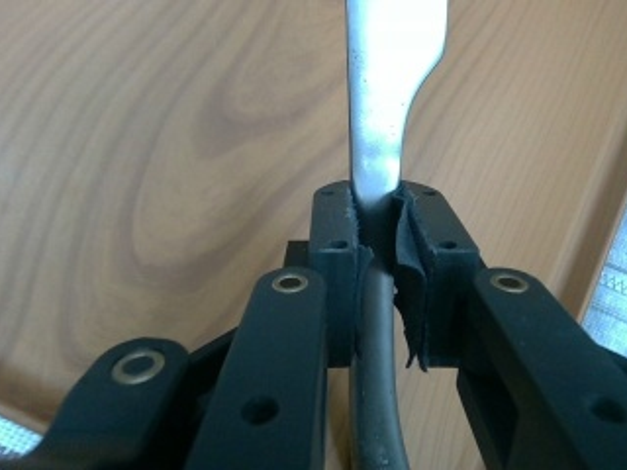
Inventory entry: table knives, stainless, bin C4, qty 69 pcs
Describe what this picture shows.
A black two-fingered gripper is holding a silver metal utensil that looks like a table knife over a wood-grain surface.
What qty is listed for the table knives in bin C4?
69 pcs
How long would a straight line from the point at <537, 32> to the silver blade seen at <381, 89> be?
13.2 cm
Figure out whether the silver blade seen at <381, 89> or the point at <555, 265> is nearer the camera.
The silver blade seen at <381, 89>
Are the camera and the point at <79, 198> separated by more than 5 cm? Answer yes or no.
Yes
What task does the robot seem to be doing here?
Gripping or picking up a metal utensil
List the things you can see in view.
Black gripper fingers with worn pads, a silver knife-like utensil, a wood-grain surface with a raised edge, and some bluish fabric.
